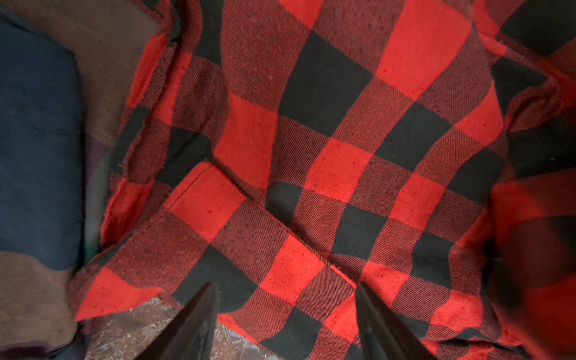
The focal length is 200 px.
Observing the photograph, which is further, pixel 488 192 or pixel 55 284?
pixel 488 192

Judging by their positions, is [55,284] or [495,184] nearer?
[55,284]

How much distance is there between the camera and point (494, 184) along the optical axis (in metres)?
0.16

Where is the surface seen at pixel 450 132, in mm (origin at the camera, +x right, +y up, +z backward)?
(110, 29, -135)

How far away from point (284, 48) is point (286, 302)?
14.5 cm

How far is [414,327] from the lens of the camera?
18.6cm

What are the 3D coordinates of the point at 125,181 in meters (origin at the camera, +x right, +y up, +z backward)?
(-0.091, -0.001, -0.114)

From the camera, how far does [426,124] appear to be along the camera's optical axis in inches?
5.16

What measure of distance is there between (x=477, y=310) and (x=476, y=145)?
145mm

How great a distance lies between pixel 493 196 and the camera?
167mm

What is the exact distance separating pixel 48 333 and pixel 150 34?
0.17 m

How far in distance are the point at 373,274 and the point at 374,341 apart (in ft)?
0.34

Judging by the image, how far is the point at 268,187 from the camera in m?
0.13

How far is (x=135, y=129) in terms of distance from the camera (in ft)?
0.35

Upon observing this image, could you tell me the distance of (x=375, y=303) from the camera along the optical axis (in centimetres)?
7.6

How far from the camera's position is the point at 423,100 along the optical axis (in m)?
0.12

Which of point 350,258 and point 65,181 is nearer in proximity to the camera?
point 65,181

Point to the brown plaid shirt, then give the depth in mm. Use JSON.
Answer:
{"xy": [129, 264], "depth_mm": 108}
